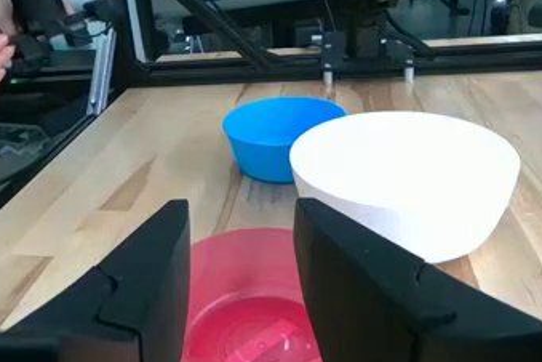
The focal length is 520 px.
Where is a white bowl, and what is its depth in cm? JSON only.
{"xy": [411, 170], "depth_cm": 44.3}
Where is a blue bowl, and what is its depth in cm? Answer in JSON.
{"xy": [266, 125], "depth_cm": 54.8}
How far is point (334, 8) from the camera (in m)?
0.721
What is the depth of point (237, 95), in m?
0.736
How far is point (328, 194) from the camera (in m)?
0.347
